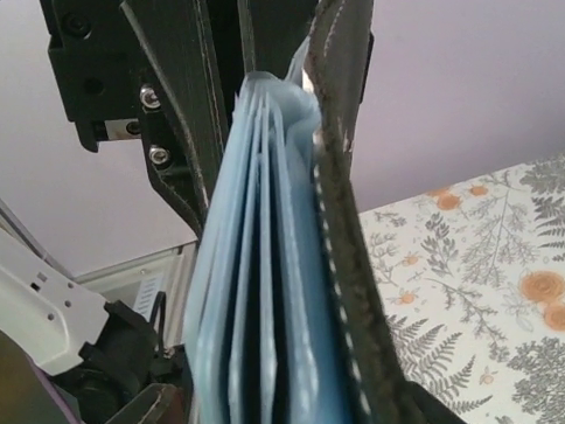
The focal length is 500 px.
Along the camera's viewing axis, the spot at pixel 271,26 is 13.3 centimeters out.
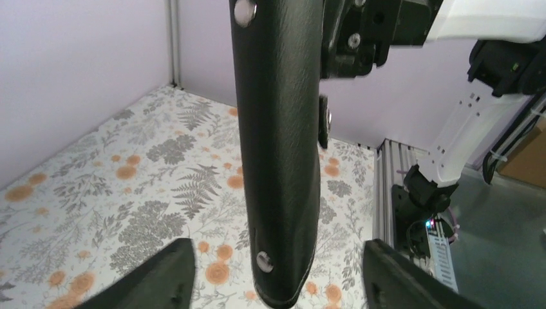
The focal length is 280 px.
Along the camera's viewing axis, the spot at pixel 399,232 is 60.2 centimeters out.
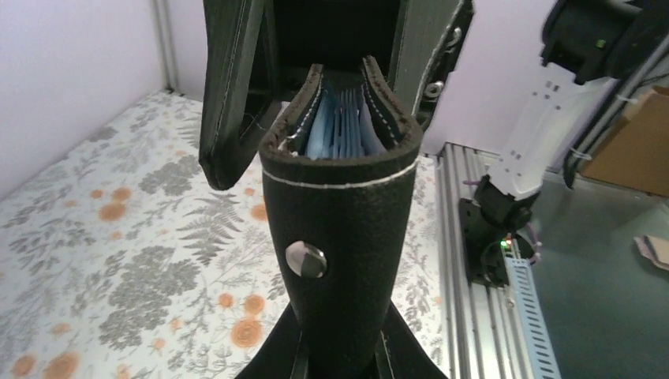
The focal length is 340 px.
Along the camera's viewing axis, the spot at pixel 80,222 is 52.4 centimeters out.
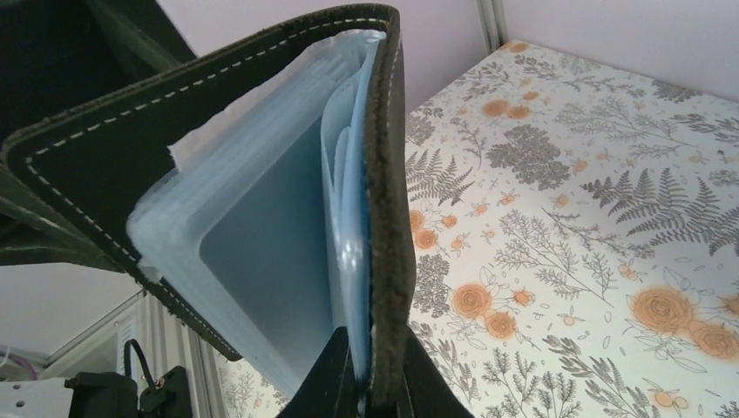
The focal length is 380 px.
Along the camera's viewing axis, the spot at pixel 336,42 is 8.0 centimeters out.
